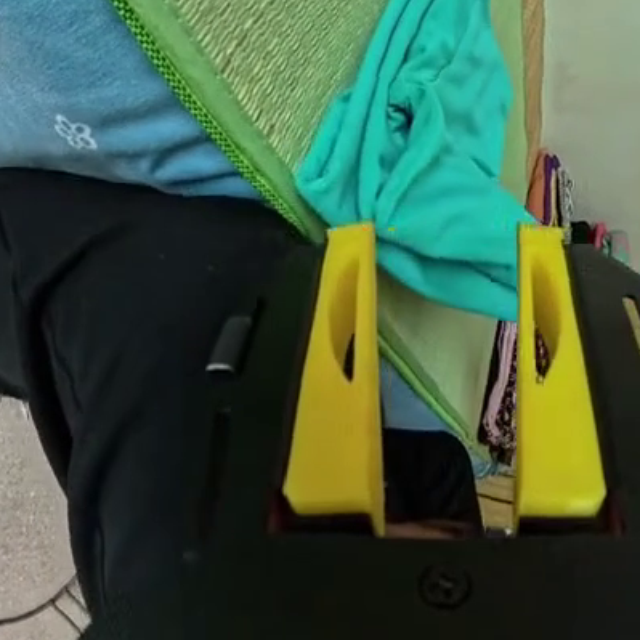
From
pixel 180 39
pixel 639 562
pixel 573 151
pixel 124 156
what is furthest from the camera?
pixel 573 151

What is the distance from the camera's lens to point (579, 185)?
1.451 metres

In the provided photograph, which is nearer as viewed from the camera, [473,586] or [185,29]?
[473,586]

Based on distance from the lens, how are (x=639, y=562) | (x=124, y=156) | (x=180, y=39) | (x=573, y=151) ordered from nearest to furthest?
(x=639, y=562), (x=180, y=39), (x=124, y=156), (x=573, y=151)

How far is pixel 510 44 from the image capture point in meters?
0.668

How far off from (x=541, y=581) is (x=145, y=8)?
187 mm

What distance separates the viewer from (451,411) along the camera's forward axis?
0.748 metres

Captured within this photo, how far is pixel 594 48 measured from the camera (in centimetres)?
94.7

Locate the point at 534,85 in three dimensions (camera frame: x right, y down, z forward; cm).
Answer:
(56.4, -63.7, 101.6)

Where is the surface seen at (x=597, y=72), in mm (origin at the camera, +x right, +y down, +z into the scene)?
(789, -722, 1012)

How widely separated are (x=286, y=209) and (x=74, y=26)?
0.130 m

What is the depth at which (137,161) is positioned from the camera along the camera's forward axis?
0.213 m

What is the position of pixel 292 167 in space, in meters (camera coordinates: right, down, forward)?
(-0.016, -0.077, 0.225)

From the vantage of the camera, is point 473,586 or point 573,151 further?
point 573,151

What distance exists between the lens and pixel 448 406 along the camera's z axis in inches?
28.73

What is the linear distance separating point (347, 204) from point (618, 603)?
0.225 meters

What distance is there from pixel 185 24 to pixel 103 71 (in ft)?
0.125

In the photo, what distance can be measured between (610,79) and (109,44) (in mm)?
1398

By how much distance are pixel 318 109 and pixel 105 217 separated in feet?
0.435

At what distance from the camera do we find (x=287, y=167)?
222 mm

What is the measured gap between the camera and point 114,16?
13.5cm

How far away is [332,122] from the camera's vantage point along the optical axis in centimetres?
24.2

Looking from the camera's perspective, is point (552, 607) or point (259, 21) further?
point (259, 21)
